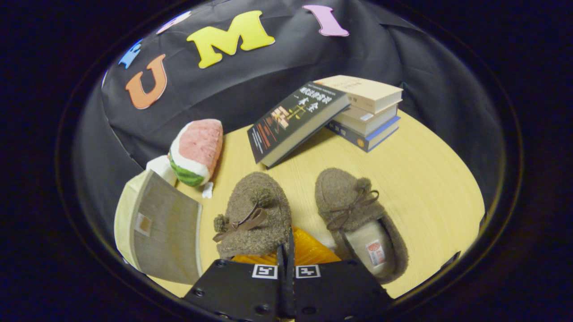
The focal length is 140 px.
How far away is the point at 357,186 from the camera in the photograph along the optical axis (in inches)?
6.81

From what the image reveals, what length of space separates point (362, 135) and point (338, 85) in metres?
0.200

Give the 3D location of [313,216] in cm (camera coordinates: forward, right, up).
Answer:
(22.3, 3.7, -10.1)

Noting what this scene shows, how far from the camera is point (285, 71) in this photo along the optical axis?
50.9cm

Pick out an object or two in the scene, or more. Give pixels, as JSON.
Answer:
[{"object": "table", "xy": [425, 179]}, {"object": "storage box", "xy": [156, 226]}]

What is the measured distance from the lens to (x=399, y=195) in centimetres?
20.0

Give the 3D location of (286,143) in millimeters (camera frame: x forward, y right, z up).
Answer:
(307, -8, 50)

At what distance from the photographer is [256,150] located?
1.118ft

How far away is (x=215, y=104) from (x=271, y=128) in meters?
0.415

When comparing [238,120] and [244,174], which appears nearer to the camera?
[244,174]

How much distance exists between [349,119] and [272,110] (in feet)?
0.722

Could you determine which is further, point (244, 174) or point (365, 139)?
point (244, 174)

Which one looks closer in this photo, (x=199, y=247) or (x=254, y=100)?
(x=199, y=247)

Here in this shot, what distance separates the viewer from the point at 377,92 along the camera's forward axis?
10.20 inches

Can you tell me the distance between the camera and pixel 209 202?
296mm

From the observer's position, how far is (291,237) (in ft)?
0.358

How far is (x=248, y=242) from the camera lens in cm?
9.2

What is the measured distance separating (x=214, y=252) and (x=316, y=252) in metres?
0.232
